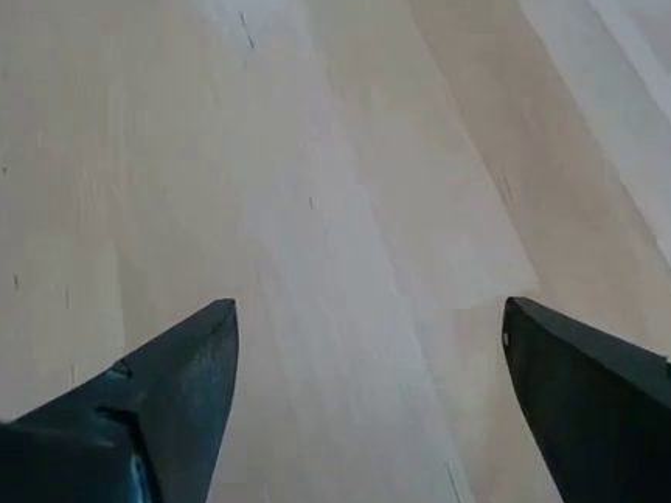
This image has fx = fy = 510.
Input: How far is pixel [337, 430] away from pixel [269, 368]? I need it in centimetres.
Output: 2.8 cm
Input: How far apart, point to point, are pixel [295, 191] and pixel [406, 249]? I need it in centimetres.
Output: 4.5 cm
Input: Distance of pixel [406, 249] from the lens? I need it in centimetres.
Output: 17.7 cm
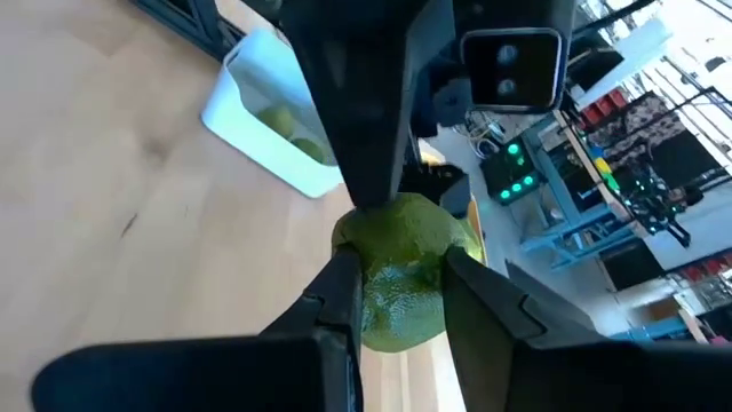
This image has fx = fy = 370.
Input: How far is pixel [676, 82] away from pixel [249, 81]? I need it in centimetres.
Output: 469.7 cm
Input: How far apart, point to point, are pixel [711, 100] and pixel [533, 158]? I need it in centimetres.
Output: 172.2 cm
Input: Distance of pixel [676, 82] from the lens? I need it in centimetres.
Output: 368.2 cm
